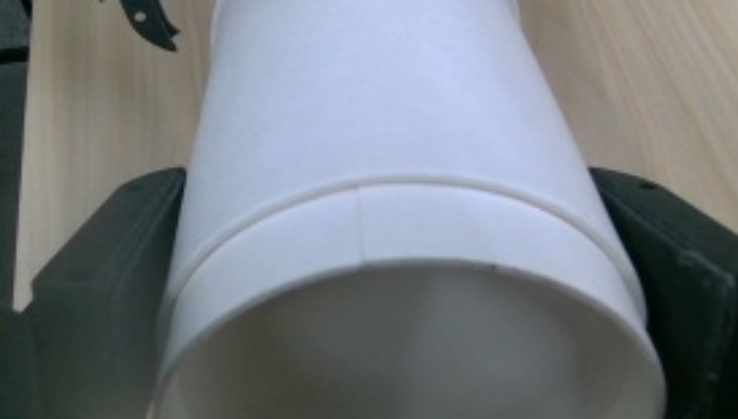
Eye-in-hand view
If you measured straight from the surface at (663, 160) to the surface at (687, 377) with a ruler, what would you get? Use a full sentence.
The distance from the surface at (663, 160) to the surface at (687, 377) is 0.196 meters.
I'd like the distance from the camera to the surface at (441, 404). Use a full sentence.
The range from the camera to the surface at (441, 404) is 0.093 meters.
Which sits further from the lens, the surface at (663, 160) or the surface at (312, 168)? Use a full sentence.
Between the surface at (312, 168) and the surface at (663, 160), the more distant from the lens is the surface at (663, 160).
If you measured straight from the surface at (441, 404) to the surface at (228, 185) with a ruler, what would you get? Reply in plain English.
Straight-line distance, the surface at (441, 404) to the surface at (228, 185): 0.048 meters.
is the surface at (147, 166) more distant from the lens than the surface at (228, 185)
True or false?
true
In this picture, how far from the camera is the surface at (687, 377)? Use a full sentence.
In camera coordinates, the surface at (687, 377) has a depth of 0.075 meters.
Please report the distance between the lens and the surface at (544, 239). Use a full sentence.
The surface at (544, 239) sits 0.064 meters from the camera.
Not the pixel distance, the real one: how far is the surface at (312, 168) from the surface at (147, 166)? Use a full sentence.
Measured in 3D, the distance from the surface at (312, 168) to the surface at (147, 166) is 0.210 meters.
